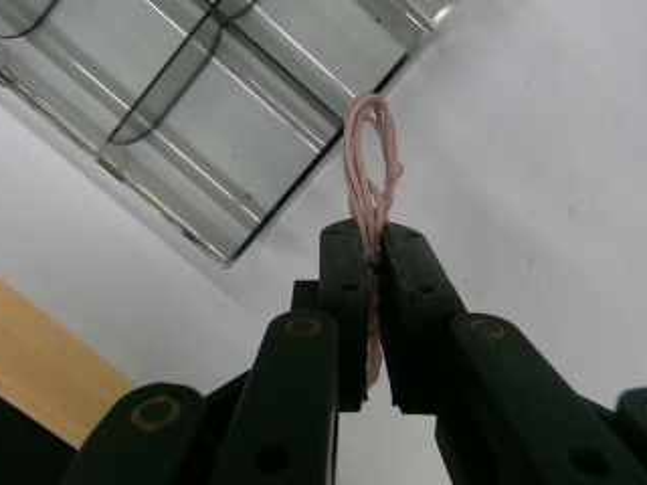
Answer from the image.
Question: Tell me how far into the scene the spot at pixel (346, 271) sits, measured from the camera. Round it.
Answer: about 0.08 m

Question: What's the distance from my viewpoint to the spot at pixel (625, 225)? Round it.
Answer: about 0.18 m

Question: depth of the spot at pixel (59, 425) relative to the spot at pixel (603, 166), how much more
Round it.
Answer: about 0.04 m

